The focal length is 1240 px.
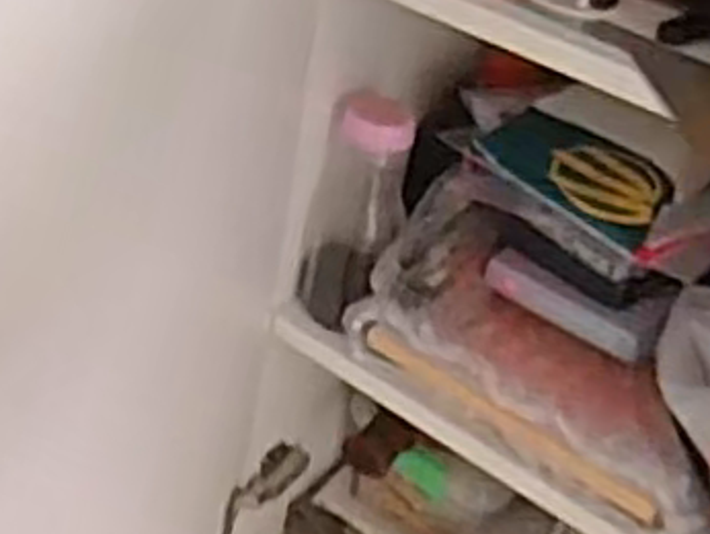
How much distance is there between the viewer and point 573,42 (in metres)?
0.712

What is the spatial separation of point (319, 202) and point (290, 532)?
13.63 inches

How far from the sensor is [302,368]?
0.985 metres

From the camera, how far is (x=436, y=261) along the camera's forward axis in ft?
2.710

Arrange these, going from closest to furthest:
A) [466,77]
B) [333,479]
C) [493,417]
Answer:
1. [493,417]
2. [466,77]
3. [333,479]

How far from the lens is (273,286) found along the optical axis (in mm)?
876

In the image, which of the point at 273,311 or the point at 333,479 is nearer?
the point at 273,311

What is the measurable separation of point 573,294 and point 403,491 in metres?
0.277

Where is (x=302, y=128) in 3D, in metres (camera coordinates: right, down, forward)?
(-0.034, -0.090, 0.808)

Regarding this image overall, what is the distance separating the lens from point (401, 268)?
2.722 ft

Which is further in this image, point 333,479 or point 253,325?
point 333,479

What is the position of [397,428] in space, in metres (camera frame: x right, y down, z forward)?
(0.031, 0.122, 0.964)

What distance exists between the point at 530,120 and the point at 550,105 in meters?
0.016

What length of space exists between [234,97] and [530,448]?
0.290m

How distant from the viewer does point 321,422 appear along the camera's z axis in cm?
104.1

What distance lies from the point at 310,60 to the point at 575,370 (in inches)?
10.68

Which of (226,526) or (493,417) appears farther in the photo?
(226,526)

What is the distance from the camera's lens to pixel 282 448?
1.012 m

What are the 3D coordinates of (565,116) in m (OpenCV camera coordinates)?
(0.137, -0.100, 0.841)

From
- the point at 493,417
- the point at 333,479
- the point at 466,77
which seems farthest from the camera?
the point at 333,479

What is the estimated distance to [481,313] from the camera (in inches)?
33.61

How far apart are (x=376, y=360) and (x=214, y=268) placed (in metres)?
0.132

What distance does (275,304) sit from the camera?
2.908 feet
